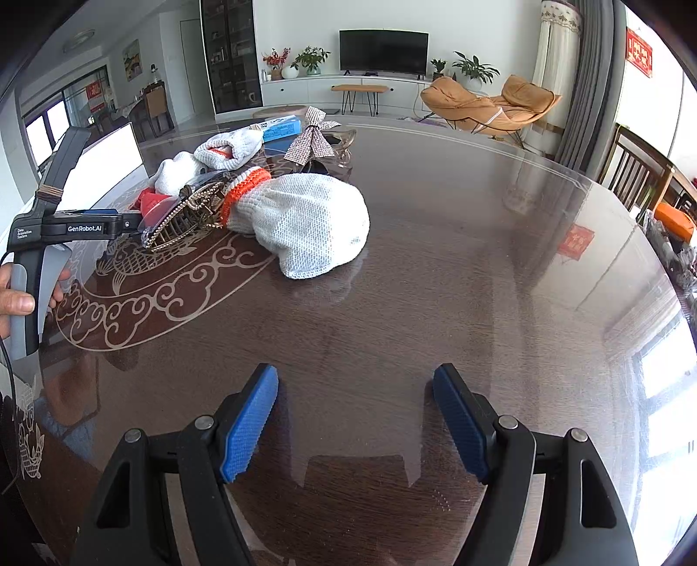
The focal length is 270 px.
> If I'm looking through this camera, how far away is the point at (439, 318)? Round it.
16 centimetres
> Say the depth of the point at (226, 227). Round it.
21 centimetres
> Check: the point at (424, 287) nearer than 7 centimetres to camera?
nope
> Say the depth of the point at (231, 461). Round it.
6 centimetres
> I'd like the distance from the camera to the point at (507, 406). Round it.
12 centimetres
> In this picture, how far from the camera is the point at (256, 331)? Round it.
15 centimetres
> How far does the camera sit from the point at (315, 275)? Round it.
18 centimetres
